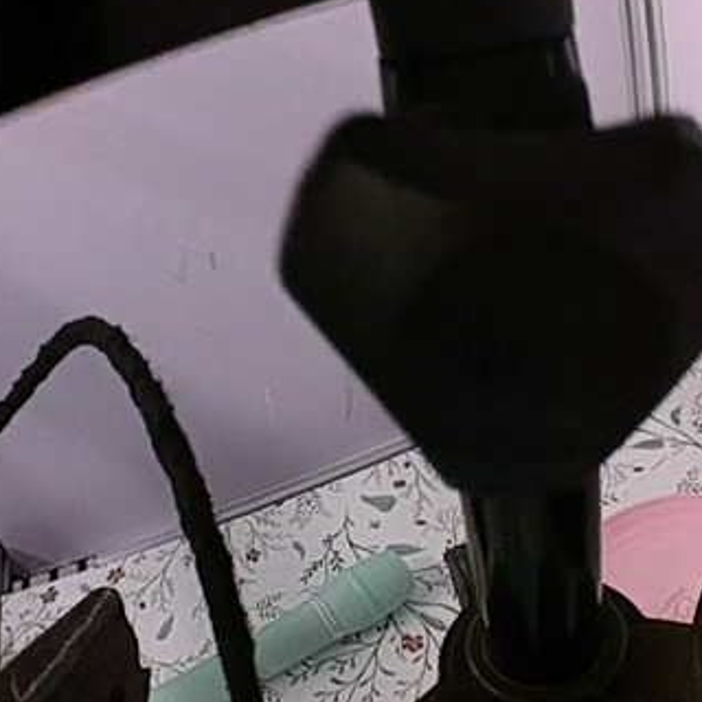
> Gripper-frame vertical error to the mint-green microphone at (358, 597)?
down by 12.7in
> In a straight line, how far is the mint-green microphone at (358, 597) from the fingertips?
16.3in
